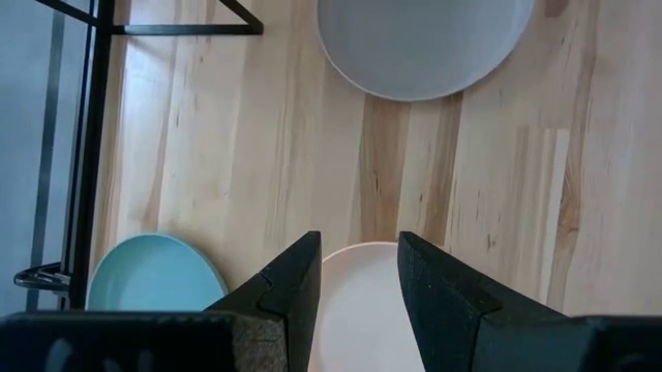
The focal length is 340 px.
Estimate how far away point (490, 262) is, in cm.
29.4
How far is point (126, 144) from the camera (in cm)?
39.6
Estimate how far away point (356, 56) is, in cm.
32.6
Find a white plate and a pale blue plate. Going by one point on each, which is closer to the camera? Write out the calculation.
White plate: pixel (412, 48), depth ~ 31.2 cm
Pale blue plate: pixel (155, 275), depth ~ 38.3 cm
Compare the depths: 31.2 < 38.3
Closer to the camera: white plate
